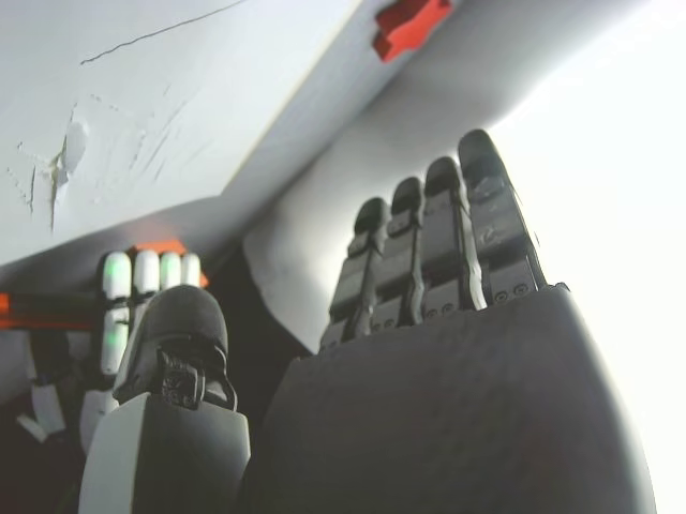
point (94, 232) depth (cm) ... 24.2
depth to point (581, 118) (cm) ... 30.0
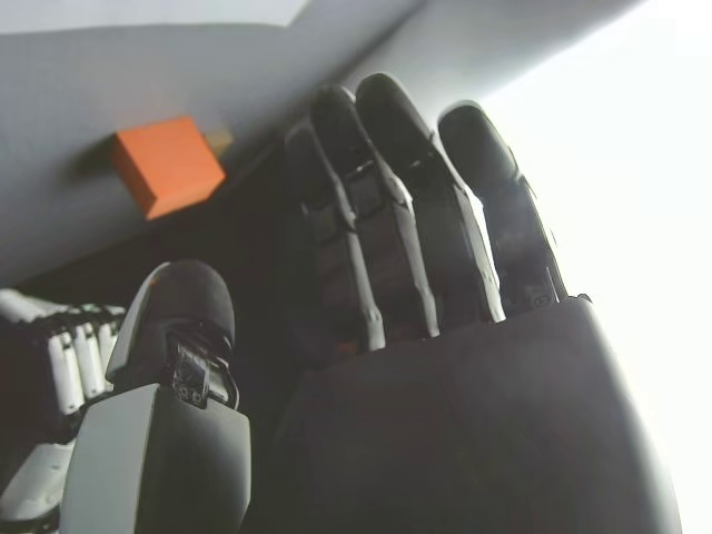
point (162, 39) depth (cm) ... 19.3
depth to point (71, 56) (cm) ... 17.0
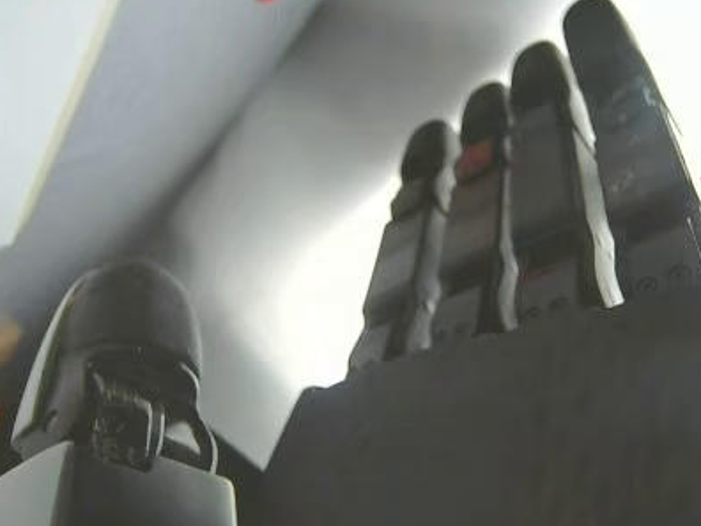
point (319, 179) depth (cm) ... 40.2
depth to point (291, 105) (cm) ... 38.6
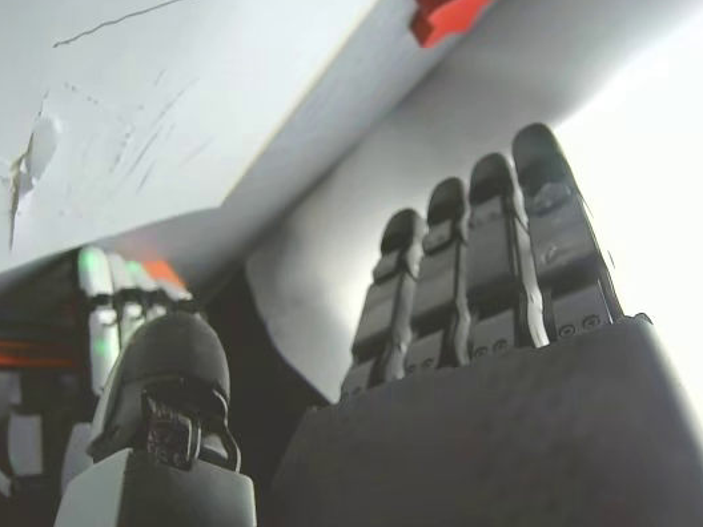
point (615, 68) depth (cm) ... 29.4
depth to point (111, 13) (cm) ... 13.9
